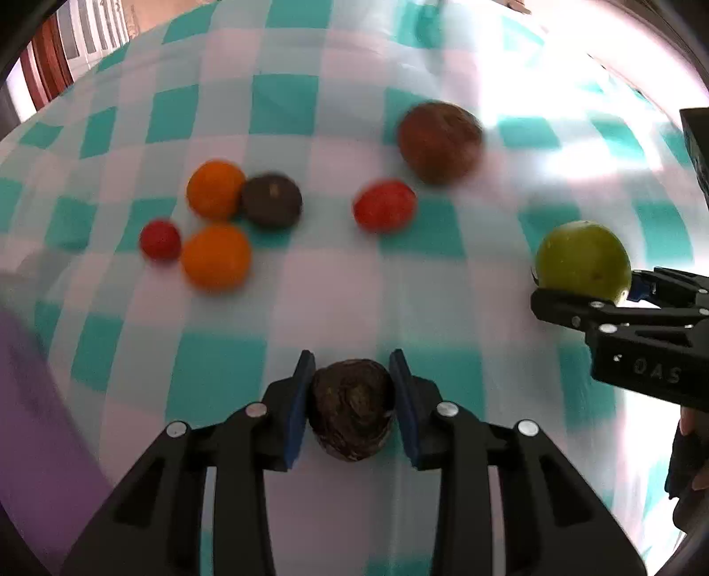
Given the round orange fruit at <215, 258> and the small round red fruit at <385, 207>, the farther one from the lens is the small round red fruit.
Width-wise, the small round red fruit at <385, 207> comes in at 1.5 inches.
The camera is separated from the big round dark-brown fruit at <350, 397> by 3.5 inches.
